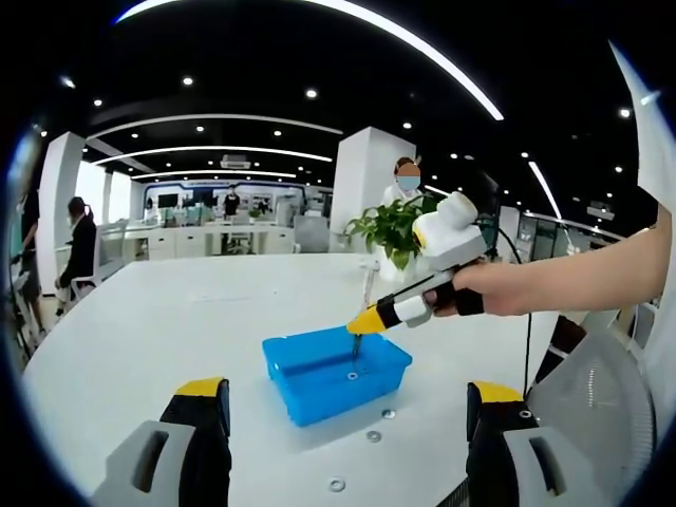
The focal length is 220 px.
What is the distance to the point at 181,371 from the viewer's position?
23.5cm

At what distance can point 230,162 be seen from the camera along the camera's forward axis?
13.271ft

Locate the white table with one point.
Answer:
(160, 329)

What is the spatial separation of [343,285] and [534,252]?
219.46 inches

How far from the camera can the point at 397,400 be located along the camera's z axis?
10.22 inches

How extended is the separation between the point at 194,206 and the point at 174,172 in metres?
1.183

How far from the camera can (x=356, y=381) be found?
0.223 meters

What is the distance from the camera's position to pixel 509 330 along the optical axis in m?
0.481

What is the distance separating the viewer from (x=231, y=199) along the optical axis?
416.6 cm

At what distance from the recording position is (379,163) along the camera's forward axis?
9.700 feet

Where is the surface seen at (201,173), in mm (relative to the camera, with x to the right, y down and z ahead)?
(-3424, -2341, 3867)

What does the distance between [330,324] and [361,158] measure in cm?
308.6

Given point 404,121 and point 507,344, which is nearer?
point 507,344

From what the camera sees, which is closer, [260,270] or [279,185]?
[260,270]

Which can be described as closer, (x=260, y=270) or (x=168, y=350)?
(x=168, y=350)

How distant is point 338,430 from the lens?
8.10 inches

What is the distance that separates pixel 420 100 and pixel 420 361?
299.4 centimetres

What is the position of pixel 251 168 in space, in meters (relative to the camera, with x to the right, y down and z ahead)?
(-2.245, -2.443, 4.290)
